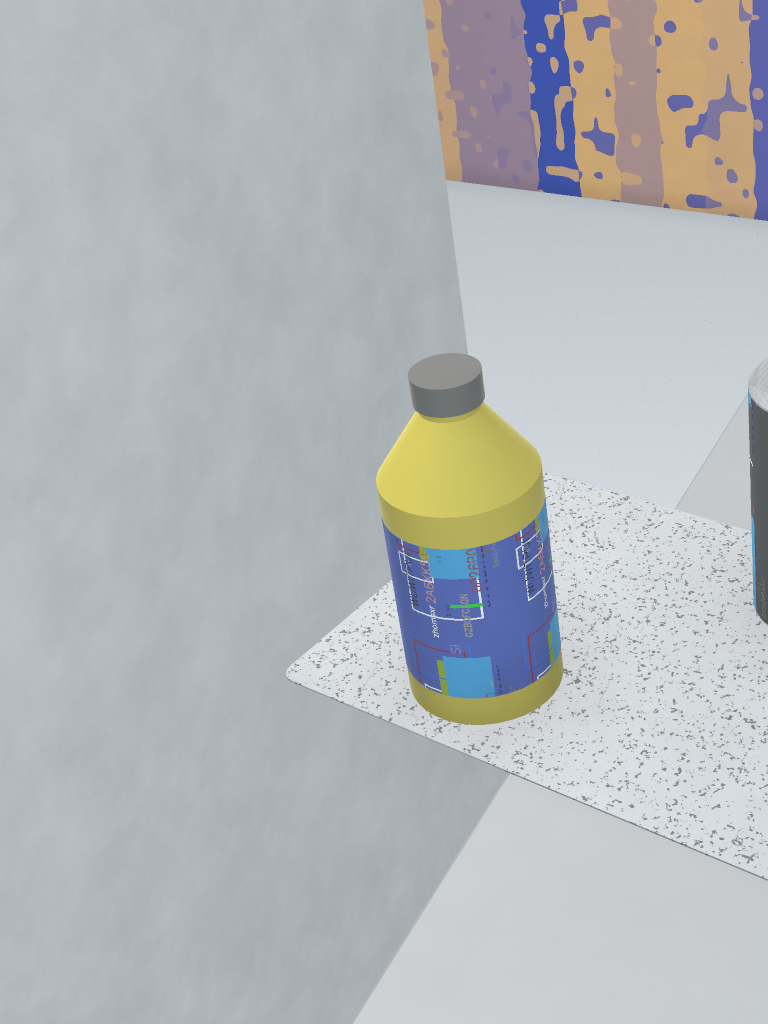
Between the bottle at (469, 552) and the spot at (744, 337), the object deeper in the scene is the spot at (744, 337).
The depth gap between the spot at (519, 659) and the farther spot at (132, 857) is 30.4 centimetres.
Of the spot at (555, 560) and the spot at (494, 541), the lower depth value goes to the spot at (494, 541).
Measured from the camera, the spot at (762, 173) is 318.2 centimetres away.
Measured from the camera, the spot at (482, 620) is 70.4 centimetres away.
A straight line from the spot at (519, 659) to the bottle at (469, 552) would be 6.3 centimetres long.
